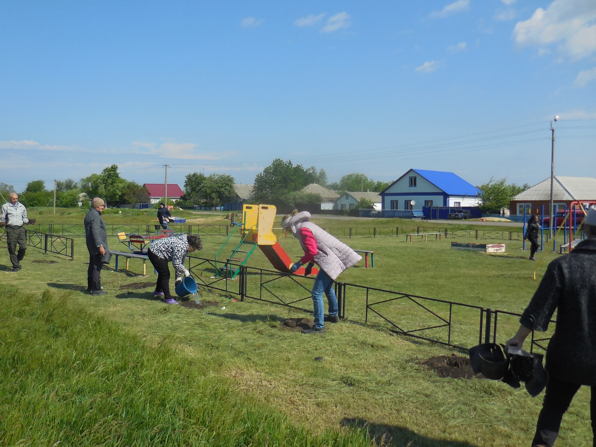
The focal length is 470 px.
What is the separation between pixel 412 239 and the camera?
27.7 metres

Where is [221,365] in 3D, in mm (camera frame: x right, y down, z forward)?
(-847, 1564, 5112)

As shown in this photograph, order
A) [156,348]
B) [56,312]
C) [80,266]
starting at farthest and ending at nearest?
[80,266]
[56,312]
[156,348]

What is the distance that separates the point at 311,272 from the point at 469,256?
8.96 metres

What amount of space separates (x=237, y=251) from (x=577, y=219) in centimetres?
1979

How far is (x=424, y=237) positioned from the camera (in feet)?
94.2

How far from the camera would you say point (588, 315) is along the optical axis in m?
2.93

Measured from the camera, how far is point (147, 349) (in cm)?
489

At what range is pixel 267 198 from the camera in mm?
76832

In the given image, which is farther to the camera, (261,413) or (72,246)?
(72,246)

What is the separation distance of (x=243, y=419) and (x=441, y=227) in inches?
1401

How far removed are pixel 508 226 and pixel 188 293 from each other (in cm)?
3779

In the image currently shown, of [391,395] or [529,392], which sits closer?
[529,392]

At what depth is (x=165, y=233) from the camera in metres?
13.6

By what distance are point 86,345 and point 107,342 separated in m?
0.25

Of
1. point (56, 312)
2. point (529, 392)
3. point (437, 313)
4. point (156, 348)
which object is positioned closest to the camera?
point (529, 392)

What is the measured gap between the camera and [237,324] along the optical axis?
7118mm

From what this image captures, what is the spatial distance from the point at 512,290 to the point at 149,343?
9058 mm

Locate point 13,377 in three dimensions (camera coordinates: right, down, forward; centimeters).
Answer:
(-232, 126, 370)

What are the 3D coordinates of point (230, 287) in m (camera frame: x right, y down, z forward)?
(-1.54, 1.47, 10.52)

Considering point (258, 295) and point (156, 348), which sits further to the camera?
point (258, 295)

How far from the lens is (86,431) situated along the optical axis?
2.97 meters

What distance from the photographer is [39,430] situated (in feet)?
9.55
